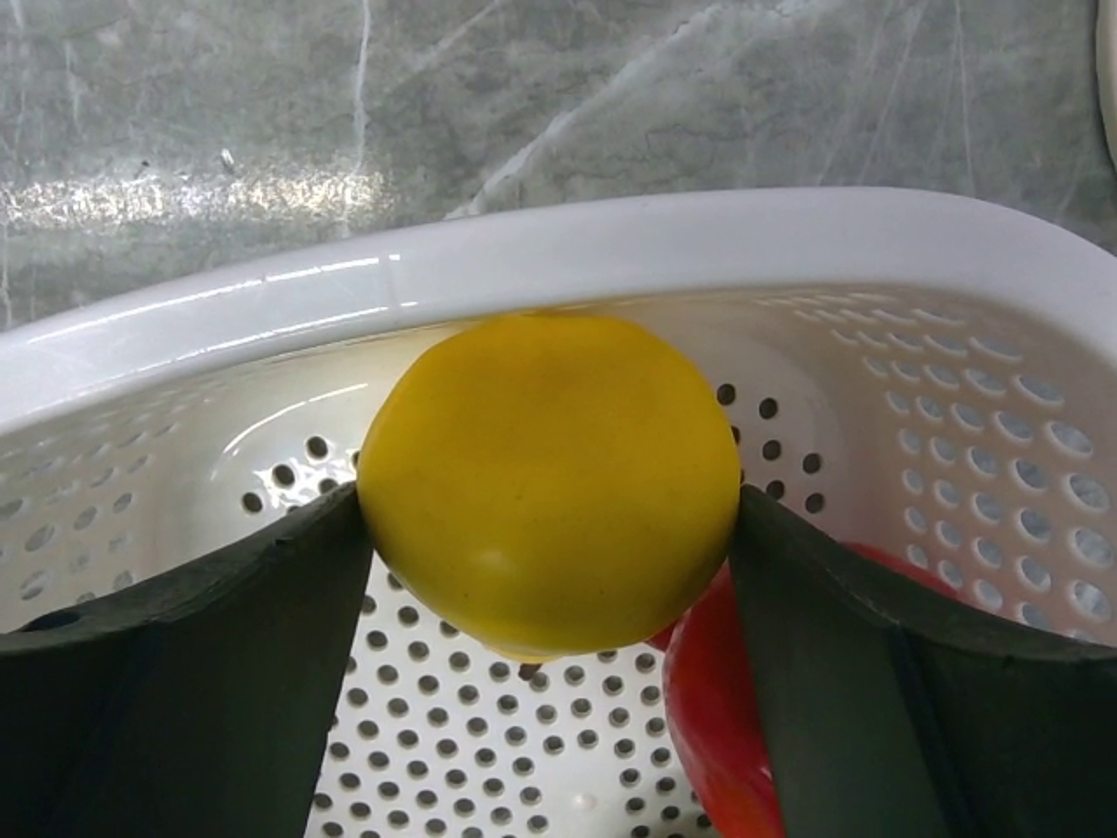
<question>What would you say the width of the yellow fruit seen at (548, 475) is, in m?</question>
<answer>Looks like 0.070 meters.</answer>
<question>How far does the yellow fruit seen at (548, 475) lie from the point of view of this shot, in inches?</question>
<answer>About 4.7 inches from the camera.</answer>
